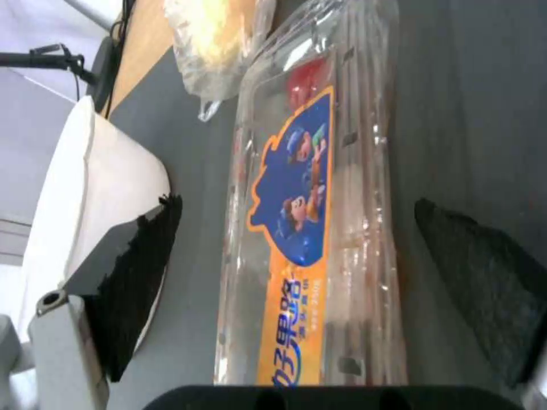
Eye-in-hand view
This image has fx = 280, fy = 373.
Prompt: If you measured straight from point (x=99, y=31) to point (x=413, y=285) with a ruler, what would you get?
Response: 0.958 m

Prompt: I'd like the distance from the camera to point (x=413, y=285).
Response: 0.131 m

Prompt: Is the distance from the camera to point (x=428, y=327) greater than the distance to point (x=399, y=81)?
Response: Nope

